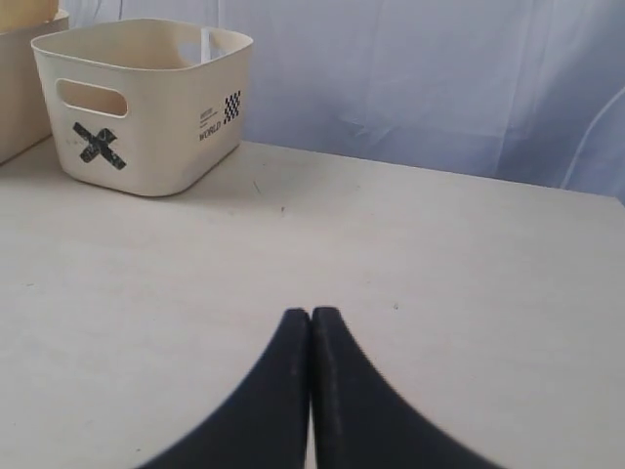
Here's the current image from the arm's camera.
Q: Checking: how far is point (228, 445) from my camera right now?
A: 64 mm.
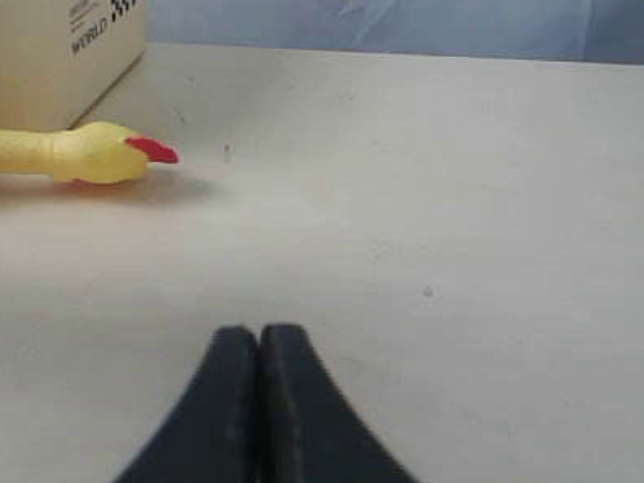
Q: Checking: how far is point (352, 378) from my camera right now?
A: 378 mm.
